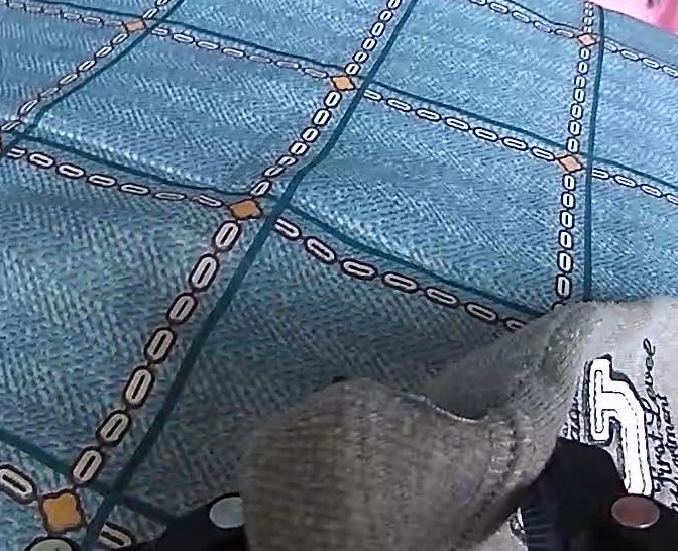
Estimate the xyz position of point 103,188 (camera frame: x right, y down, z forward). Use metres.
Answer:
(-0.096, -0.033, 0.237)

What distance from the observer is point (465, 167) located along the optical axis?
0.298 metres

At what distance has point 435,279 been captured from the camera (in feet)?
0.786

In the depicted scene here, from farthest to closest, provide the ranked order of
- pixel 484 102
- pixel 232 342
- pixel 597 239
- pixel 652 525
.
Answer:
1. pixel 484 102
2. pixel 597 239
3. pixel 232 342
4. pixel 652 525

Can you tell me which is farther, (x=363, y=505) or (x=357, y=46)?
(x=357, y=46)

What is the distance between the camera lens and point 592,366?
19.9 centimetres

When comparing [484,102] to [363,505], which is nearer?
[363,505]

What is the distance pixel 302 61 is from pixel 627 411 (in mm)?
245

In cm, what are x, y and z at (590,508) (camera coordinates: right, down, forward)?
(3.5, 3.4, 7.9)

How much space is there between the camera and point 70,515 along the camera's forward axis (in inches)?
5.99

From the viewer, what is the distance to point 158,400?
0.183m

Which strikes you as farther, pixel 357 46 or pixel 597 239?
pixel 357 46

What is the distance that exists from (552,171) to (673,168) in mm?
87

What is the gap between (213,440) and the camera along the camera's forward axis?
178 millimetres

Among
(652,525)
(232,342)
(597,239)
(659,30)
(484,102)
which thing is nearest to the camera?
(652,525)

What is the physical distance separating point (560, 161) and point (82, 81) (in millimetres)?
256

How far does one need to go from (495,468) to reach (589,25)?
1.312 ft

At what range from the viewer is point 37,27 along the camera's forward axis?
1.054 ft

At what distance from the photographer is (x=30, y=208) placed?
0.722ft

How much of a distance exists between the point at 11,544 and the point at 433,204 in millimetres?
210

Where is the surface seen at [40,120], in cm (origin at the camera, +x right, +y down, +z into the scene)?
(-14.2, -6.9, 26.2)

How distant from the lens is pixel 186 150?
0.864 feet

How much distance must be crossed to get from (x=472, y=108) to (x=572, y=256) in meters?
0.111
